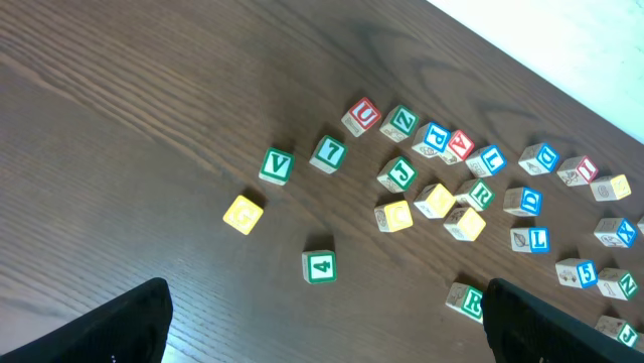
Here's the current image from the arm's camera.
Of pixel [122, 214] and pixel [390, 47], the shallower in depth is pixel [122, 214].
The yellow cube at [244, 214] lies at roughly 13 inches from the camera.
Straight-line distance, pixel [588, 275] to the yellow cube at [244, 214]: 18 inches.
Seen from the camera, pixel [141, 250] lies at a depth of 13 inches.
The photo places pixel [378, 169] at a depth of 16 inches.
